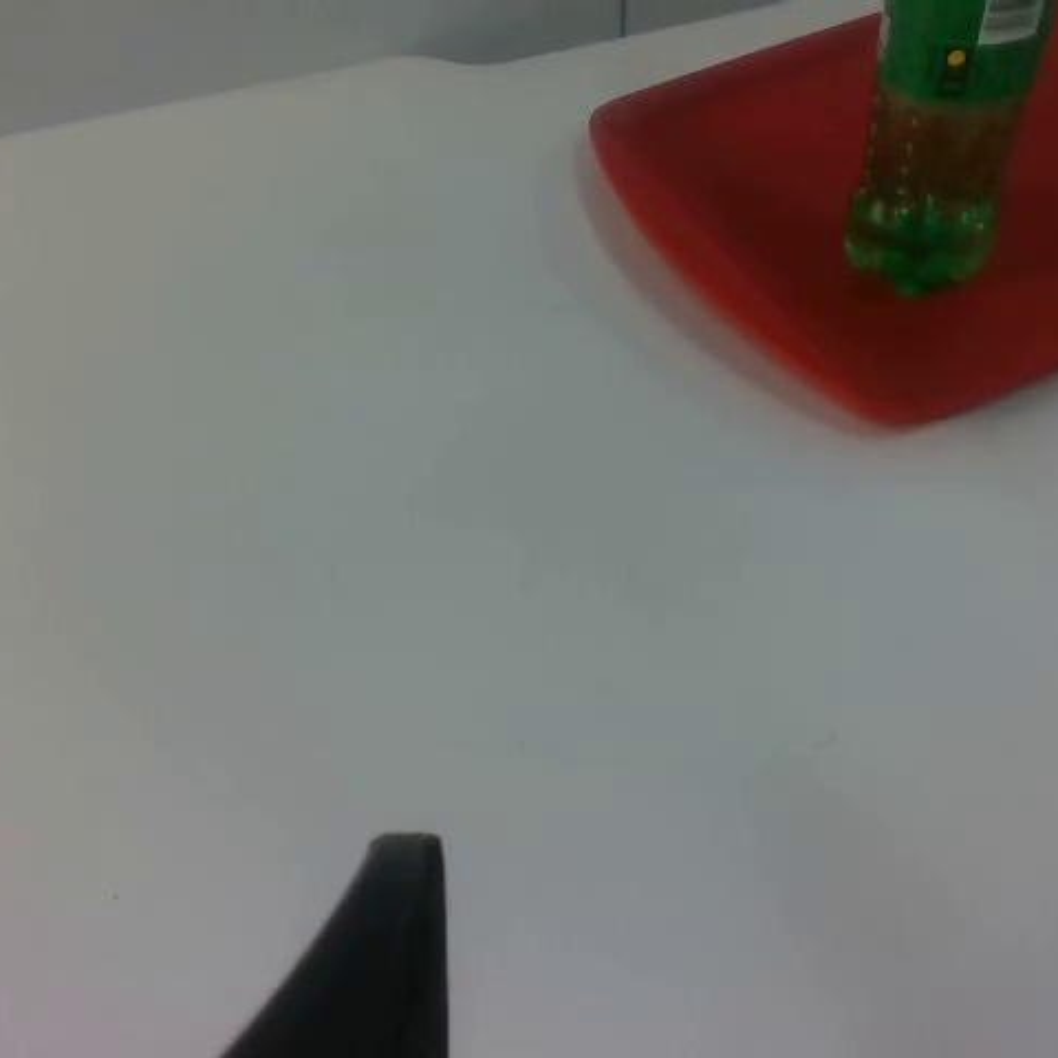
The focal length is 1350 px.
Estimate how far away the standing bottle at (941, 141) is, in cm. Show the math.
Real size ≈ 5.4 cm
Endpoints: (868, 129), (1007, 153)
Size in pixels = √((1007 − 868)² + (153 − 129)²) = 141 px
Distance from the camera = focal length × real size ÷ size in pixels = 1350 × 5.4 ÷ 141 = 51.7 cm
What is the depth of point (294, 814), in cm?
44.1
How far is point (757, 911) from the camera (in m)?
0.412
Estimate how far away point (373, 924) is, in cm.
9.6
